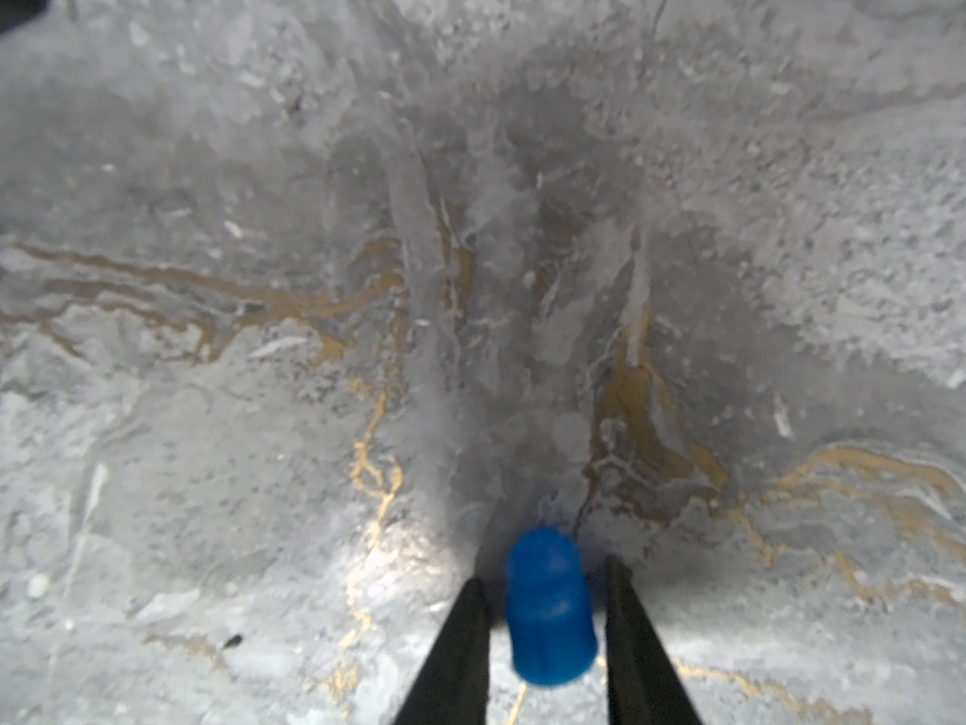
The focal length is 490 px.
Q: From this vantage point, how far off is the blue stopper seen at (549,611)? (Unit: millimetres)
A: 84
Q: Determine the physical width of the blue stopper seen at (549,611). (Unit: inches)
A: 0.6
